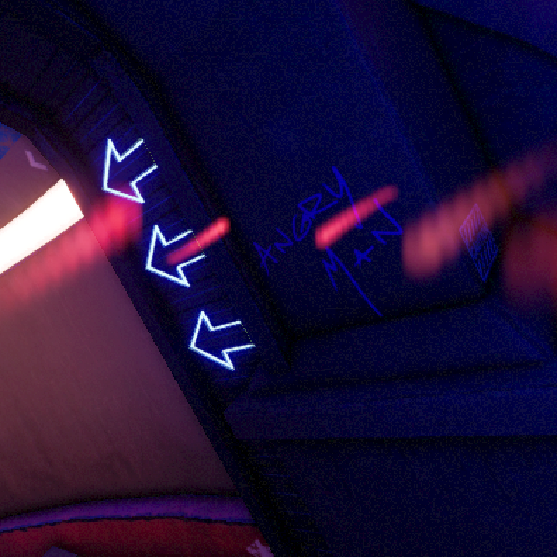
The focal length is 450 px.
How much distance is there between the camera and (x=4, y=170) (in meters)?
7.99

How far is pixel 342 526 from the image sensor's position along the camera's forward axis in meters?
6.61

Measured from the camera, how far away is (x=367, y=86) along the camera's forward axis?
4.12m

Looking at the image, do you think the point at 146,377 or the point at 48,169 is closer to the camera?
the point at 48,169

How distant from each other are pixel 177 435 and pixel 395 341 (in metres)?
6.39

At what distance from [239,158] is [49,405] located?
31.7ft

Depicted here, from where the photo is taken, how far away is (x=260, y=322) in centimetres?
592

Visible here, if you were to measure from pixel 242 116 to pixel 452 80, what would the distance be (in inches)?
118

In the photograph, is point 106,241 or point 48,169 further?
point 48,169

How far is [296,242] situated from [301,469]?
3249 millimetres

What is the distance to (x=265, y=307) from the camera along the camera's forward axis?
5.94 m

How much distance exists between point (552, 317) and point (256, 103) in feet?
12.2

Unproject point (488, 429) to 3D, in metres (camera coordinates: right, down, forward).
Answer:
(1.89, 1.33, 4.29)

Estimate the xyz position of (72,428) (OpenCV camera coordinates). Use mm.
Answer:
(-5234, 3719, 11725)

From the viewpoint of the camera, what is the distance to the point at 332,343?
18.5 feet

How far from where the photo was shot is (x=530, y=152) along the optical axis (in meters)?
5.84

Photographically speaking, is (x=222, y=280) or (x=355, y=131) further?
(x=222, y=280)

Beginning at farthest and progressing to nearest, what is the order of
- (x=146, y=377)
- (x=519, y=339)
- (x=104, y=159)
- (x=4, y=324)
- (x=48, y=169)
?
(x=4, y=324) > (x=146, y=377) > (x=48, y=169) > (x=104, y=159) > (x=519, y=339)

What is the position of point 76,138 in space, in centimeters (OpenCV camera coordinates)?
(-309, -216, 660)

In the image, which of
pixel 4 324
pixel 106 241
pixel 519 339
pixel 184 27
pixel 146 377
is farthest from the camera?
pixel 4 324

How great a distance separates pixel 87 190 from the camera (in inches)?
266

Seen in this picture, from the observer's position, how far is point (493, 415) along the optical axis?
13.8ft

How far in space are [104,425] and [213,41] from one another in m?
9.40
